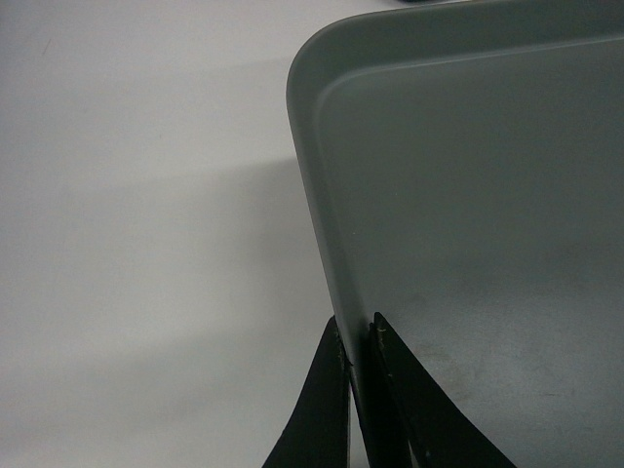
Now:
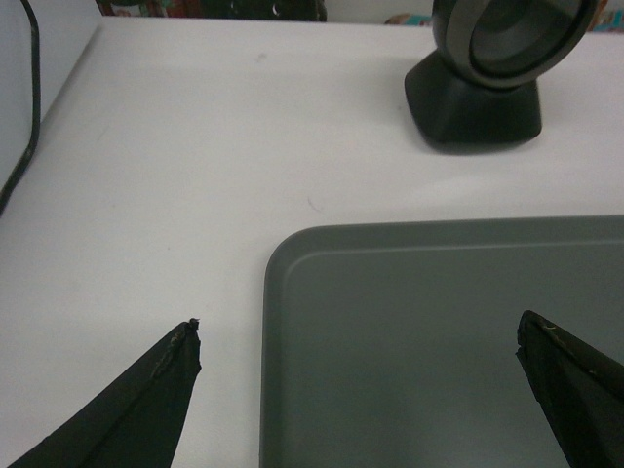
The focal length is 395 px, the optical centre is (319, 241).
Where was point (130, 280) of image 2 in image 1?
[115, 172]
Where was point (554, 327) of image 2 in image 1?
on the gripper
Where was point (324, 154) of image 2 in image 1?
[279, 22]
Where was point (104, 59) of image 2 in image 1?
out of view
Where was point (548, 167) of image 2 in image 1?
out of view
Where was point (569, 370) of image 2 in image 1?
on the gripper
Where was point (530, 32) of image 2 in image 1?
out of view
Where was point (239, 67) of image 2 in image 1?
out of view
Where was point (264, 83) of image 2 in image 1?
out of view
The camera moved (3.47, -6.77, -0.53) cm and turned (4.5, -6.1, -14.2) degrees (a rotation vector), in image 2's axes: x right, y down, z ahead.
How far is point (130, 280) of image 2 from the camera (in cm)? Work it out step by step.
Match in image 1: (115, 172)
Lens distortion: small
Corrected for the turn = (115, 172) rotated by (-4.5, 6.1, 14.2) degrees = (185, 166)
Shift in y = 166 − 280 = -114 px
Pixels from centre = 166 − 241 = -75 px
Depth = (focal length × move down − pixels from centre × move ahead) ÷ shift = (395 × (-6.77) − (-75) × (-0.53)) ÷ (-114) = (-2674.15 − 39.75) ÷ (-114) = -2713.9 ÷ (-114) = 23.8 cm
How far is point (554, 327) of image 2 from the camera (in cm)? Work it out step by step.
Match in image 1: it moves with the camera, so can't triangulate
Depth by eye ≈ 9.0 cm
